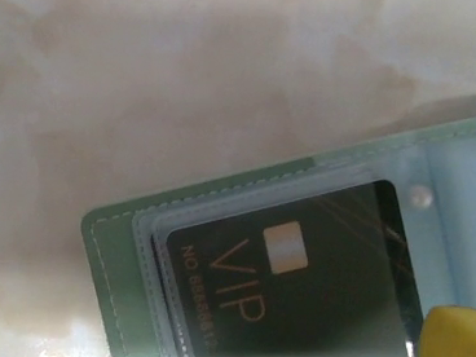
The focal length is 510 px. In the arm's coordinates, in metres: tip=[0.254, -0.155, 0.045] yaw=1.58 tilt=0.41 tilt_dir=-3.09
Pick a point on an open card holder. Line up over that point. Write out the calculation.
Open card holder: pixel (114, 268)
Going straight down, the gripper lands at: (169, 279)
Error right in the picture ≈ -0.014 m
Error up in the picture ≈ 0.000 m
Picture right, in the arm's axes = (cos(yaw), sin(yaw)) = (cos(1.58), sin(1.58)) = (-0.009, 1.000)
Picture up, in the arm's axes = (-sin(yaw), cos(yaw)) = (-1.000, -0.009)
Move = error right · picture right + error up · picture up = -0.014 · (-0.009, 1.000) + 0.000 · (-1.000, -0.009) = (0.000, -0.014) m
New position = tip + move = (0.254, -0.155) + (0.000, -0.014) = (0.254, -0.169) m
Distance to move = √(0.000² + (-0.014)²) = 0.014 m
Lined up already (within 0.02 m)? 0.014 < 0.02, so yes
